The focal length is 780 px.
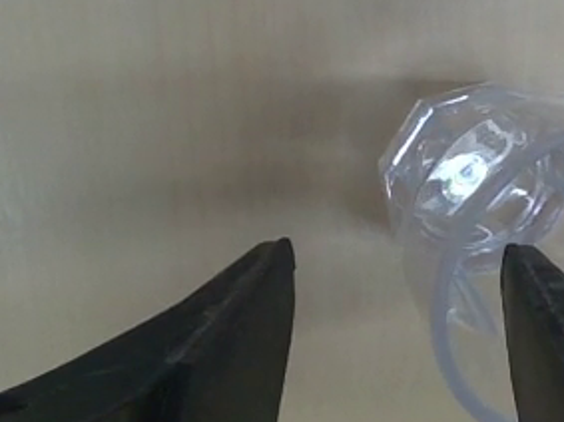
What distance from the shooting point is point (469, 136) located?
7.58 inches

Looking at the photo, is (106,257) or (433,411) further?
(433,411)

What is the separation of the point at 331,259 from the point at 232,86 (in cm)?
5.1

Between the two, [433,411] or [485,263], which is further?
[433,411]

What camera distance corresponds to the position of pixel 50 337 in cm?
19.9

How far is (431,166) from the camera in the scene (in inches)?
7.65

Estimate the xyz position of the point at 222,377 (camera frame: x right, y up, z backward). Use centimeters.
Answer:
(-0.7, -2.1, -10.5)

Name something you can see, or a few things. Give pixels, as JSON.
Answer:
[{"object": "glass", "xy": [551, 233]}]

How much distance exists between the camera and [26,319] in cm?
19.6

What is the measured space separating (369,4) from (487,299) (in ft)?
0.267

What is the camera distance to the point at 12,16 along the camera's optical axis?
0.173 meters

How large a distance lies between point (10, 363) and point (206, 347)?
0.116 meters

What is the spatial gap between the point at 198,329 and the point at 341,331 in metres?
0.108

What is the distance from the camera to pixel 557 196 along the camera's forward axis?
192 mm

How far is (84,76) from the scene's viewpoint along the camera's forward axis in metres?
0.179

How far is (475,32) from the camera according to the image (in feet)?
0.607

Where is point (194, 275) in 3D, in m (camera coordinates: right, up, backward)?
(-0.020, -0.016, -0.198)

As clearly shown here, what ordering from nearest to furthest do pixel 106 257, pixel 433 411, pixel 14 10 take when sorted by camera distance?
1. pixel 14 10
2. pixel 106 257
3. pixel 433 411
